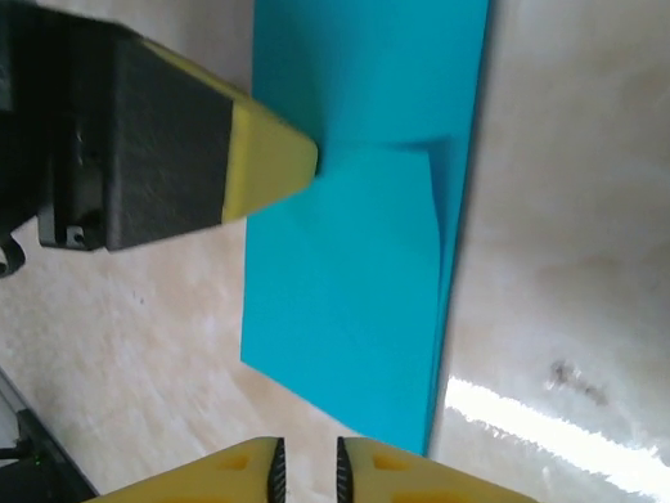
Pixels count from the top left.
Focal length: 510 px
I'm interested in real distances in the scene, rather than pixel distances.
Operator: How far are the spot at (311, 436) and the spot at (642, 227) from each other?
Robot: 5.3 inches
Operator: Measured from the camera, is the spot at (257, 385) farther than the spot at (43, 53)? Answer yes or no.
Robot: yes
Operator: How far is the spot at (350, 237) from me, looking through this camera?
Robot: 6.7 inches
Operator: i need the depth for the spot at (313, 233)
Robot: 7.2 inches
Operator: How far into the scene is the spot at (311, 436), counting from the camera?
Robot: 7.6 inches
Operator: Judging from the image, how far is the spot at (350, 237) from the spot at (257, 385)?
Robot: 3.4 inches
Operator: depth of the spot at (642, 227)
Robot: 4.4 inches
